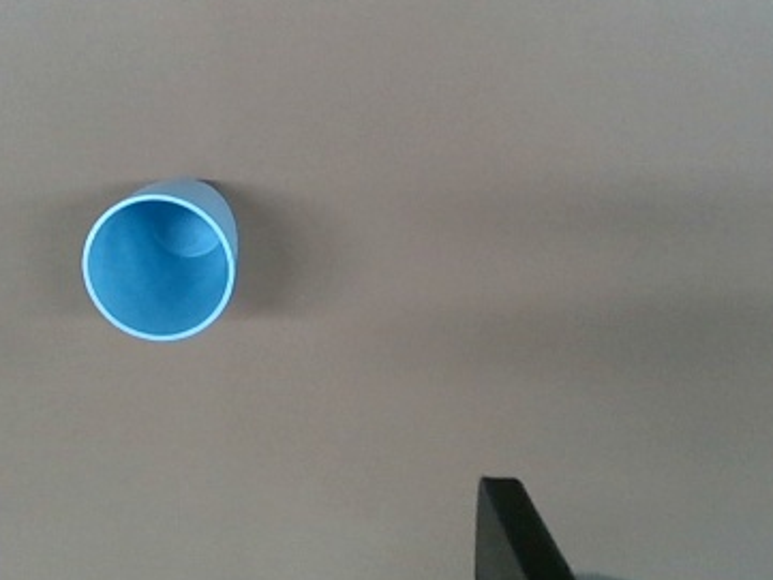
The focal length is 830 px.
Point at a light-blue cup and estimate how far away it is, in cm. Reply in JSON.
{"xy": [159, 255], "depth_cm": 51.6}
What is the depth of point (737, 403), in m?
0.541
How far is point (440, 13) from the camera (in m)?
0.494
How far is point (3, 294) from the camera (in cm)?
53.8
